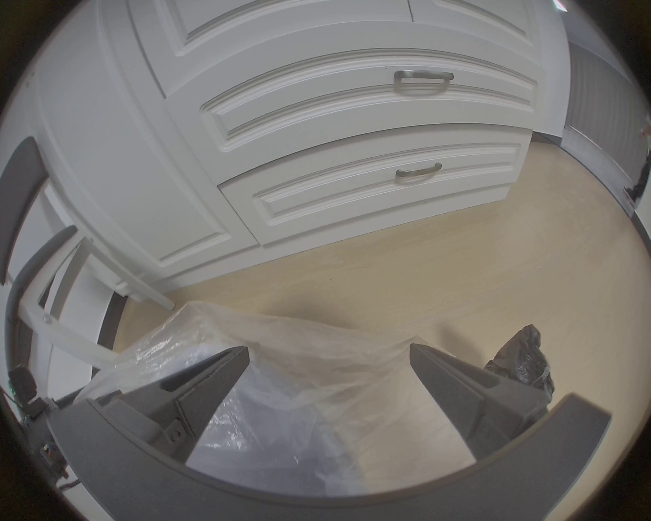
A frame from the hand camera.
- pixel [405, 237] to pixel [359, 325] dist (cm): 26
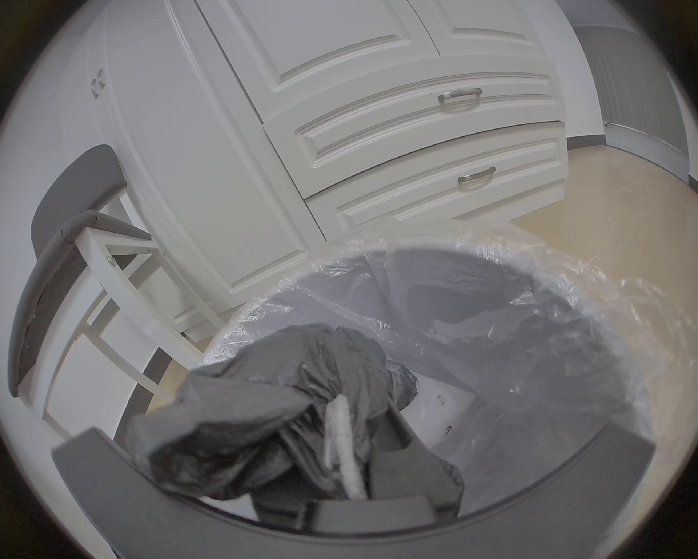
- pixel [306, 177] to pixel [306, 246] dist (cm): 17
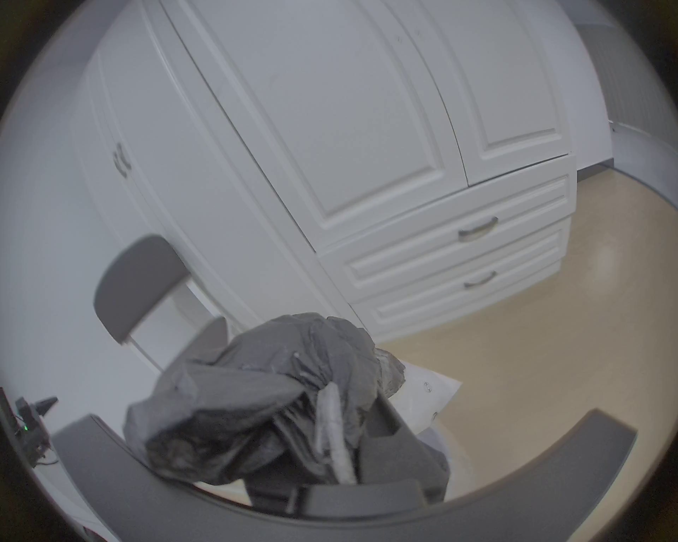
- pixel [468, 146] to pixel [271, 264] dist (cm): 56
